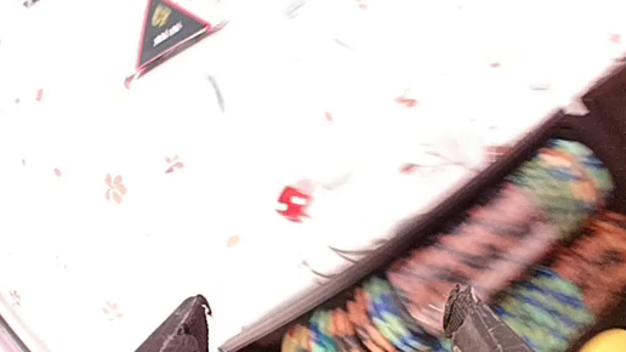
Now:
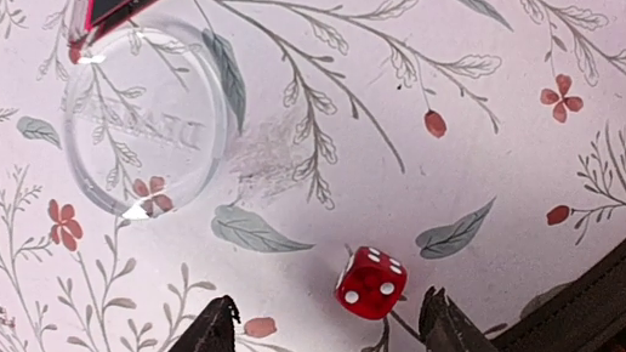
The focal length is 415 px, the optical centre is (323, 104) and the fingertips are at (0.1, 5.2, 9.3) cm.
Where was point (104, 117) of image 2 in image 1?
[146, 120]
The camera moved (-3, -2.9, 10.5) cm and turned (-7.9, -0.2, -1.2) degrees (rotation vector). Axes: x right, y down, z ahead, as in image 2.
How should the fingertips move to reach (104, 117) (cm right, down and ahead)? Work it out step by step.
In image 1: (146, 120)
Lens distortion: noticeable, but triangulation still works here
Corrected for the turn = (146, 120) rotated by (7.9, 0.2, 1.2) degrees = (147, 59)
Parallax in y = 59 - 117 = -58 px
Pixels from centre = 59 - 104 = -45 px
Depth = (focal length · move down - pixels from centre · move ahead) / parallax = (415 · (-2.9) - (-45) · 10.5) / (-58) = (-1203.5 - (-472.5)) / (-58) = -731 / (-58) = 12.6 cm
Right of the camera ≈ -7.3 cm
Down from the camera ≈ 0.4 cm
Offset = (right, down, depth) - fingertips = (-7.3, 0.4, 12.6) - (0.1, 5.2, 9.3) = (-7.4, -4.8, 3.3) cm
Between the fingers? no
